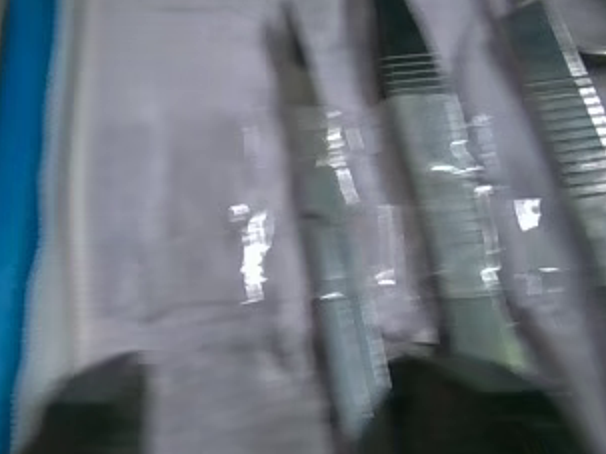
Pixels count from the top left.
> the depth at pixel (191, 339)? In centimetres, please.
11.2 centimetres
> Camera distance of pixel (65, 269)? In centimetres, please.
11.6 centimetres
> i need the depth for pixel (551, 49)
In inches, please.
5.9 inches
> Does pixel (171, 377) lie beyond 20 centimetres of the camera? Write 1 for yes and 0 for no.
0
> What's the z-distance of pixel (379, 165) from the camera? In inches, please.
5.2 inches
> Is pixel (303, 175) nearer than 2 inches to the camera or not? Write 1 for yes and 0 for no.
0
